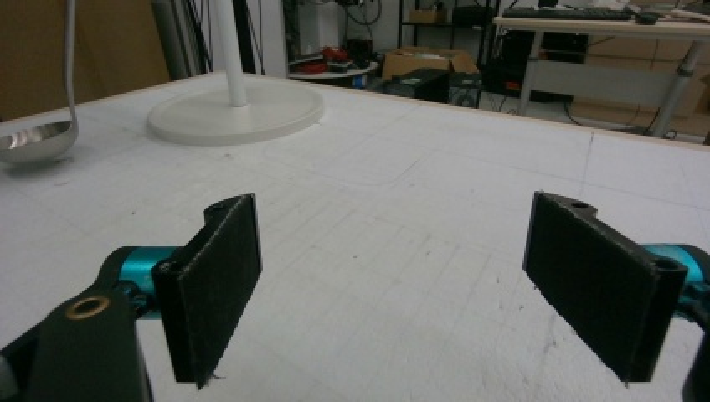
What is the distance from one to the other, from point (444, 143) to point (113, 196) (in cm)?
29.6

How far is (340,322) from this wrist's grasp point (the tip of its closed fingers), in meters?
0.087

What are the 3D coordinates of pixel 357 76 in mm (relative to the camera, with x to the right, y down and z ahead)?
(22, -893, 2614)

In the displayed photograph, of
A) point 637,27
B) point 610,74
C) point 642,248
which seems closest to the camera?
point 642,248

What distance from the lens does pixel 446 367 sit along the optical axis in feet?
0.517

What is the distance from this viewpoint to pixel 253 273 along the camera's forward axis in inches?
3.84

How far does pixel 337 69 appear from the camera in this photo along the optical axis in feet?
8.690

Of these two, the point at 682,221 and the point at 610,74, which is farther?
the point at 610,74

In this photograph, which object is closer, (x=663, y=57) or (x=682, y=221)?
(x=682, y=221)

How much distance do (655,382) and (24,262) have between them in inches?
13.26

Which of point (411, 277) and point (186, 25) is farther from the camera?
point (186, 25)

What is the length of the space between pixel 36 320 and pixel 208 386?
4.14 inches

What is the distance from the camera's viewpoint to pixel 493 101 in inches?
101.57

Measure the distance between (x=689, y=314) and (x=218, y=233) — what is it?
3.64 inches

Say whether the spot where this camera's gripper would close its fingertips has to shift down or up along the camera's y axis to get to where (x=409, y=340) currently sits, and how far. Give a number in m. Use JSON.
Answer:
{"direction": "down", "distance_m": 0.059}

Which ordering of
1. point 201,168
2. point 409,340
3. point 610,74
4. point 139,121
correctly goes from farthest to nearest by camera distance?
point 610,74 > point 139,121 > point 201,168 > point 409,340

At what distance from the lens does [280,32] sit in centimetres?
206.2

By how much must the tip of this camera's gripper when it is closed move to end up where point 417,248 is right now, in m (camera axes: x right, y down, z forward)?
(0.031, 0.023, 0.114)

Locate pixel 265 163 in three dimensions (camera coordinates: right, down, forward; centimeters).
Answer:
(-8.2, -3.4, 33.4)

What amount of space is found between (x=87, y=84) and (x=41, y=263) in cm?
155.7

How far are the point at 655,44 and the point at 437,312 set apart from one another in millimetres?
2627

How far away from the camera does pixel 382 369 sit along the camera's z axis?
158 mm

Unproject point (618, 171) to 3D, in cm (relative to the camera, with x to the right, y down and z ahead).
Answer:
(22.4, -2.4, 30.6)

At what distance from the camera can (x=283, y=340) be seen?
0.559 feet

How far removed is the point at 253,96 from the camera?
482 millimetres

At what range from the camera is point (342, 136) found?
1.265ft

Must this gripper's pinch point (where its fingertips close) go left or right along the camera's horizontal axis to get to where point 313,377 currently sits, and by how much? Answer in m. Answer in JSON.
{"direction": "left", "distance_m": 0.026}
